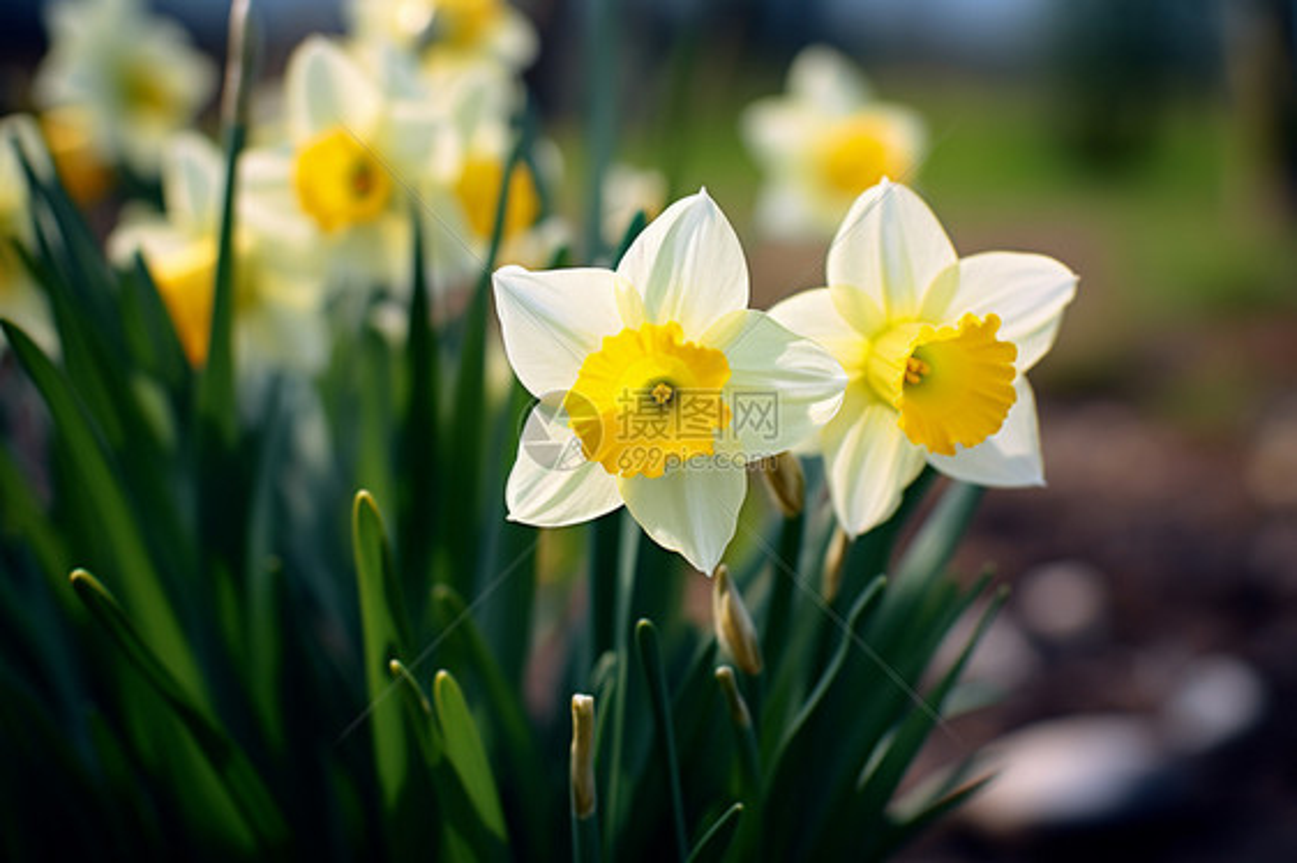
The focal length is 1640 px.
[INFO] the unopened bud at (582, 755) size along longest axis (mm): 27
[INFO] grip width for the white daffodil petal at (688, 266) (mm): 28
[INFO] width (the flower center at (649, 400)) (mm): 37
[INFO] the flower center at (649, 400) distance from lens (mm): 367
